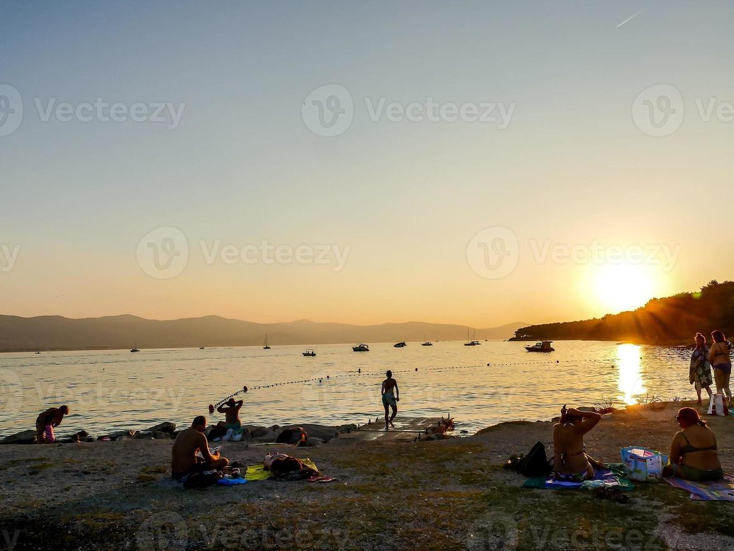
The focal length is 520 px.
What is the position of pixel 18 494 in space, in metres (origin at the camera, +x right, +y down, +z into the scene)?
(-8.01, 5.06, 12.15)

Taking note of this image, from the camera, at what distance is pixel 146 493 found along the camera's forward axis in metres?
12.2

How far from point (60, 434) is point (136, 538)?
1128 inches

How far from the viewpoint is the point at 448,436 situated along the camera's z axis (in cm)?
2324

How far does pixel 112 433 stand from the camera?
30.3 meters

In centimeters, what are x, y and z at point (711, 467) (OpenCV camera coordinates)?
(756, 424, 1148)

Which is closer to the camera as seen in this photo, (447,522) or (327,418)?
(447,522)

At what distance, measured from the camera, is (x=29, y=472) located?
47.9 feet

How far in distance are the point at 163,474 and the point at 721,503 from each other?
1315cm

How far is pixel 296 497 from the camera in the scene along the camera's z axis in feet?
37.9

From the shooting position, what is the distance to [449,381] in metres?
71.1

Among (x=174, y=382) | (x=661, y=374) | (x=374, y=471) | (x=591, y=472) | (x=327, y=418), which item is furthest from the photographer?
(x=174, y=382)

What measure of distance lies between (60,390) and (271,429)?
55669mm

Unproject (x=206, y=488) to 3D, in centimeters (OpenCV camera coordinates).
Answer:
(-384, 512, 1261)

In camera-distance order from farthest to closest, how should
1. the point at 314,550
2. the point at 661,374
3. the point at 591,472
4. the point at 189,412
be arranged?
the point at 661,374, the point at 189,412, the point at 591,472, the point at 314,550

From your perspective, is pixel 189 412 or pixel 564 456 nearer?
pixel 564 456

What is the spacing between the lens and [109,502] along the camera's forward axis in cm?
1139

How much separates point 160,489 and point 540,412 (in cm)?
2788

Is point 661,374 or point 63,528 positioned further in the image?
point 661,374

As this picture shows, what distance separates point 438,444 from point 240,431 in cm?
936

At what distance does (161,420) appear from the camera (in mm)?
38555

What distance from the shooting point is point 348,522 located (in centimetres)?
964

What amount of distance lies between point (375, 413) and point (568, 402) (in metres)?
15.1
